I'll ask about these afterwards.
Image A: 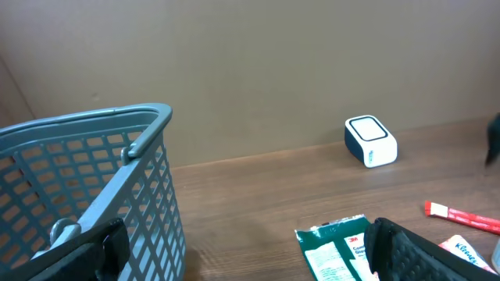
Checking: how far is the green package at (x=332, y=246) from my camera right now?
Around 16.7 inches
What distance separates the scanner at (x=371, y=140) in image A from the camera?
Around 24.1 inches
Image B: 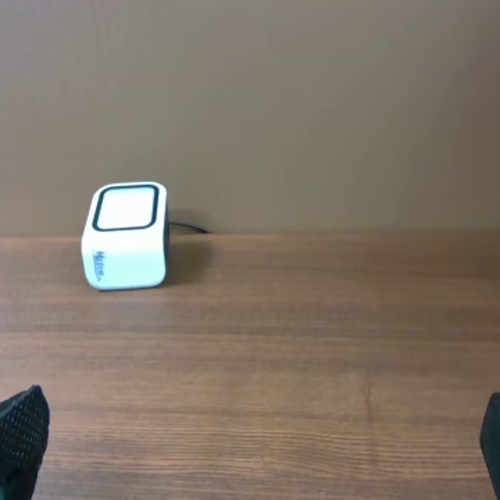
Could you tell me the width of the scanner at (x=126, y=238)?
Around 3.7 inches
